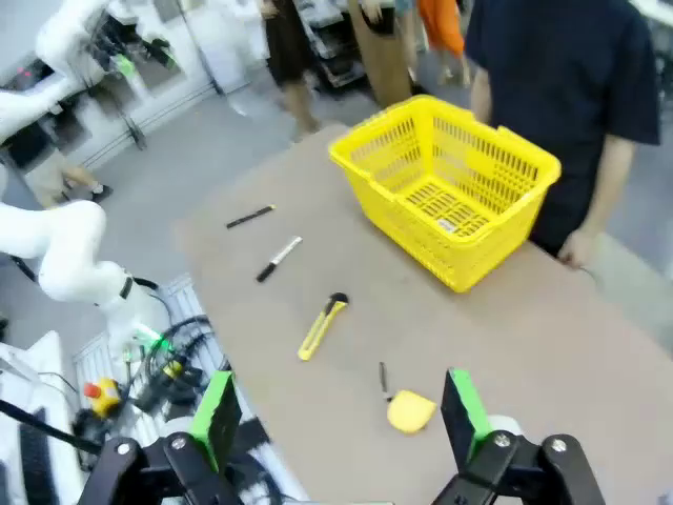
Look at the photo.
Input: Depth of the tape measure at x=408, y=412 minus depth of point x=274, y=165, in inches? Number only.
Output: -20.7
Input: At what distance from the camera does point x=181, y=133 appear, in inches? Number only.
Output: 135.4
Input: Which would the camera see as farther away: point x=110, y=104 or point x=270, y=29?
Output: point x=110, y=104
